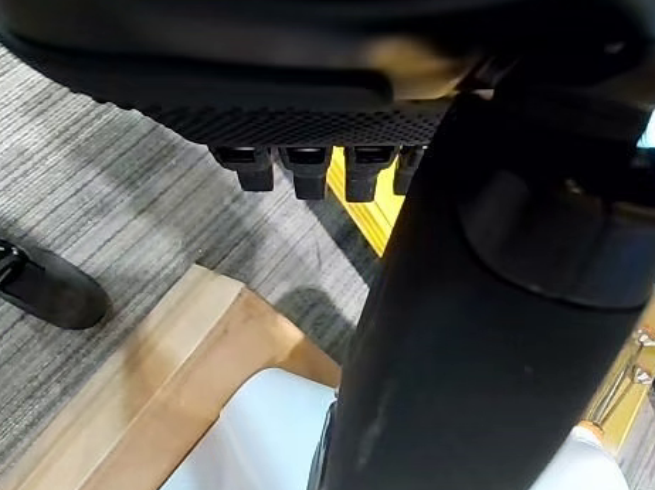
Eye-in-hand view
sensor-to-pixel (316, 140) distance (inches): 3.5
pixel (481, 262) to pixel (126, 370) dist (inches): 20.0
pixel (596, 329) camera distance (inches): 2.4
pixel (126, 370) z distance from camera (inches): 19.2
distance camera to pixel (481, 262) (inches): 2.3
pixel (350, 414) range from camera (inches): 3.3
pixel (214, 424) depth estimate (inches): 16.6
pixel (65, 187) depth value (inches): 19.7
